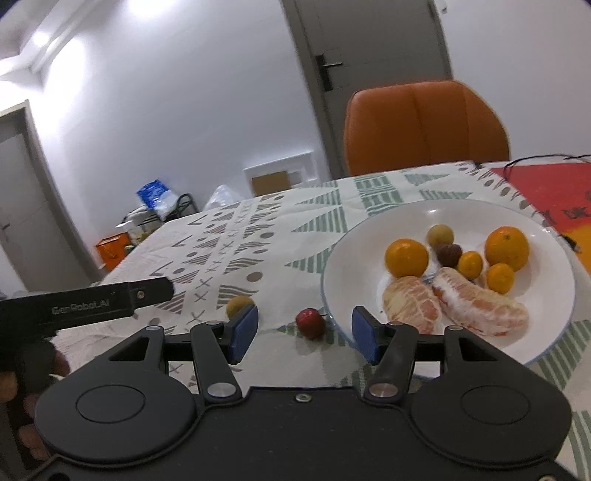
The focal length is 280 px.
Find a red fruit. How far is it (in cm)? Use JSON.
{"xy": [310, 323], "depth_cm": 20.3}
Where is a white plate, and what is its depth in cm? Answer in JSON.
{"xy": [369, 241], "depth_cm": 25.6}
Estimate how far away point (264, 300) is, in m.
0.262
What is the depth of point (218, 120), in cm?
158.2
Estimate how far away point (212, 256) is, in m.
0.374
